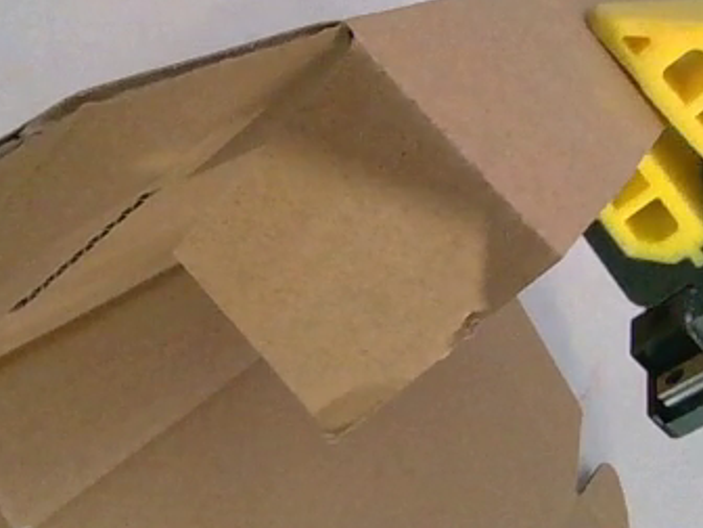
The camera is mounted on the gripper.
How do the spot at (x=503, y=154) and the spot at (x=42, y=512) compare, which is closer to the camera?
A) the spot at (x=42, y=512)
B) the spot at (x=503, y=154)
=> B)
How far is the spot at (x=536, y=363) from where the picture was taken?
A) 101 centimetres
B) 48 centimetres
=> B)
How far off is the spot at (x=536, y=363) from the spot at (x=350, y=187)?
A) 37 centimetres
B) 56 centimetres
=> A)
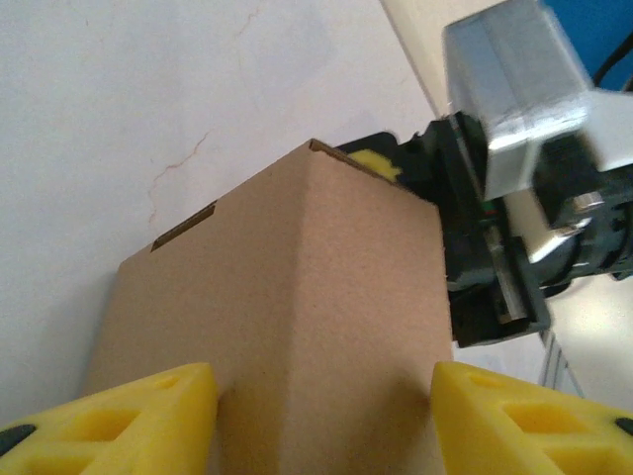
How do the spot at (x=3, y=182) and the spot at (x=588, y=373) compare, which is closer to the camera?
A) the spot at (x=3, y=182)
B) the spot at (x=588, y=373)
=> A)
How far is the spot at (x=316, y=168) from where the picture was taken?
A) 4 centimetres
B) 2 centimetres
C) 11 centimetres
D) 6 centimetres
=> C)
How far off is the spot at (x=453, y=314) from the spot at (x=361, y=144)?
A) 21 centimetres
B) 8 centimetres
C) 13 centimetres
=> B)
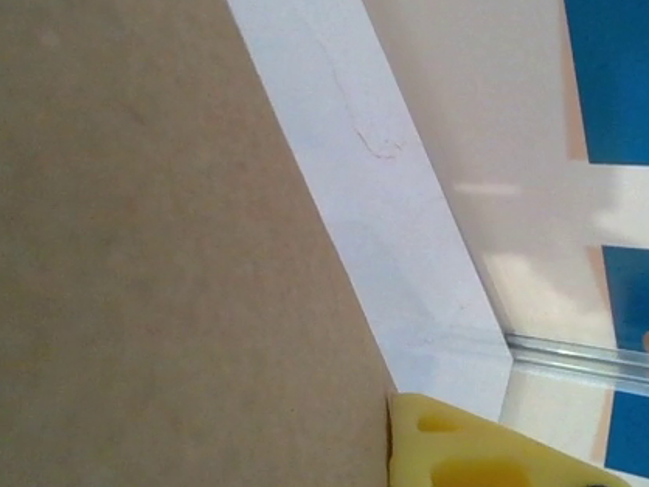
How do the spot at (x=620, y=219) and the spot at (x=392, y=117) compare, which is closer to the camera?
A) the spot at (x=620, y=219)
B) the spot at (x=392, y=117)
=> B)
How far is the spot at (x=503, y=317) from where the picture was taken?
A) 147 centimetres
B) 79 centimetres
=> B)
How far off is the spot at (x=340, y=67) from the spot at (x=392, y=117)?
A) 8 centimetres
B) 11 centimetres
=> A)
